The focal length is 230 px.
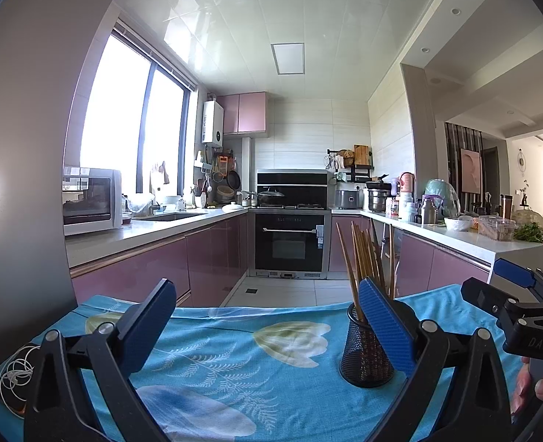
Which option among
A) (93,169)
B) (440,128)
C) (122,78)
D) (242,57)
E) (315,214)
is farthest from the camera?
(440,128)

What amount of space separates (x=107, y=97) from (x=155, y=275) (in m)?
1.28

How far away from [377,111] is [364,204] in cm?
120.7

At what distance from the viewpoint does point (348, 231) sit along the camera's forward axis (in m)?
2.39

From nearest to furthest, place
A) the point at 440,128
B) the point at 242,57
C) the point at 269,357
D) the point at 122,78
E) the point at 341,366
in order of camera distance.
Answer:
1. the point at 341,366
2. the point at 269,357
3. the point at 122,78
4. the point at 242,57
5. the point at 440,128

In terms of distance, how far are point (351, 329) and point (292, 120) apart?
305.9cm

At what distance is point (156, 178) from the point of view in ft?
4.76

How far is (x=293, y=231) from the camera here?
8.109 ft

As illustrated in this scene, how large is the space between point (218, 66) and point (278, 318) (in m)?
2.47

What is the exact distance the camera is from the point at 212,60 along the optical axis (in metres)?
1.81

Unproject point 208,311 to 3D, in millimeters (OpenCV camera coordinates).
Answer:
(-124, 179, 411)

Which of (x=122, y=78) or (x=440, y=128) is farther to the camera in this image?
(x=440, y=128)

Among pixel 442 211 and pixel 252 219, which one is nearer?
pixel 442 211

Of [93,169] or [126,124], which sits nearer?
[93,169]

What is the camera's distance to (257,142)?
2994mm

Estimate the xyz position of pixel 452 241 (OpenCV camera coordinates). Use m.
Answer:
(0.747, 0.089, 0.706)

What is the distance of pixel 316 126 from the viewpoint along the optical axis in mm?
2865

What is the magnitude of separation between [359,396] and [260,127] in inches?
113.01

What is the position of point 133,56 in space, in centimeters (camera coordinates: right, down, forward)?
(-112.4, -134.3, 121.6)

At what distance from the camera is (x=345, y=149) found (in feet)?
9.34

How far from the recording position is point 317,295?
2124mm

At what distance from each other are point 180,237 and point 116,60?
1437mm

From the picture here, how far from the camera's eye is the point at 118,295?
61.2 centimetres
